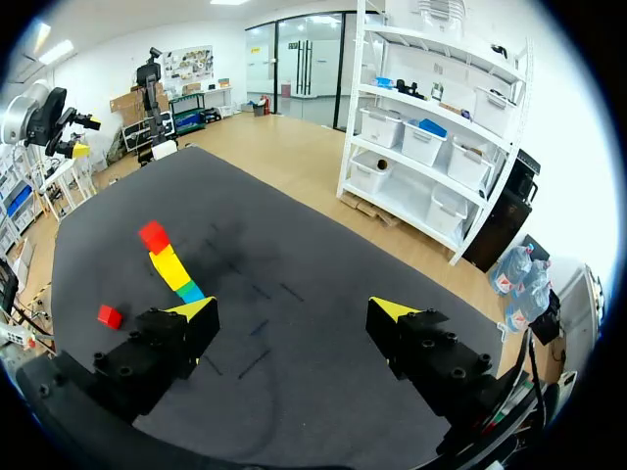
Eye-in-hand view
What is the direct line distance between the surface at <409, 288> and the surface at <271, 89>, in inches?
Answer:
Approximately 154.8 in.
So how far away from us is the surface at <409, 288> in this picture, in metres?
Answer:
It's about 0.313 m away.
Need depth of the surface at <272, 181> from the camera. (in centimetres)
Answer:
The surface at <272, 181> sits about 182.4 cm away.
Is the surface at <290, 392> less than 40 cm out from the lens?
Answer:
yes
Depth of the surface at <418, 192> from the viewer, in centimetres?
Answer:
It's about 151.3 cm away.
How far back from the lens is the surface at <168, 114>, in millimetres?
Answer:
Estimated at 2164 mm.
